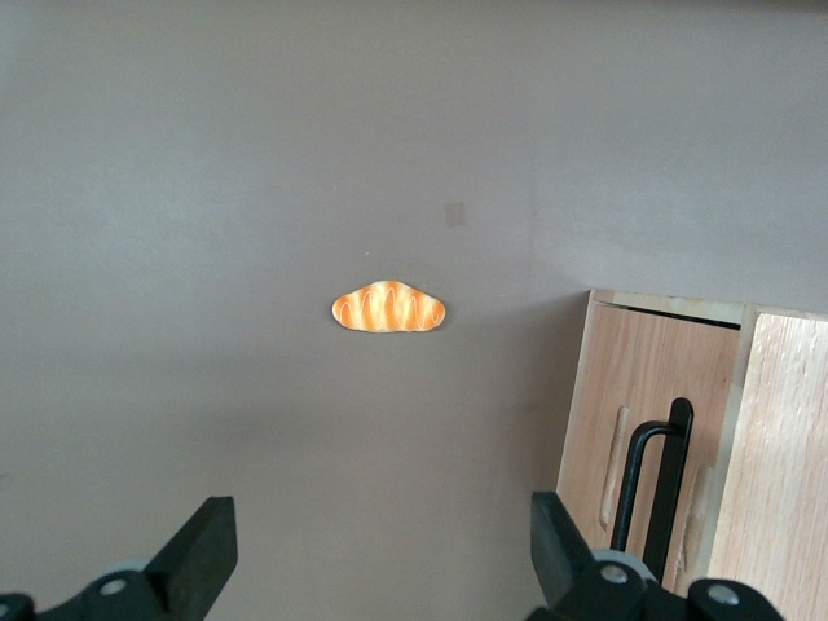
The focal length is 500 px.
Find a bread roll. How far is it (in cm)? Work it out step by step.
Pixel: (388, 308)
Edge pixels: (331, 308), (444, 304)
Span in pixels = sqrt((444 - 331)^2 + (308 - 304)^2) = 113 px
True span ≈ 13.5 cm
Distance = focal length * true span / span in pixels = 500 * 13.5 / 113 = 59.7 cm
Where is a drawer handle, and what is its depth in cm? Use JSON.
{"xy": [655, 485], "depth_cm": 40.3}
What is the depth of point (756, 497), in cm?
30.0
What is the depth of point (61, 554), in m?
0.666
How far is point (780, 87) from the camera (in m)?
0.594
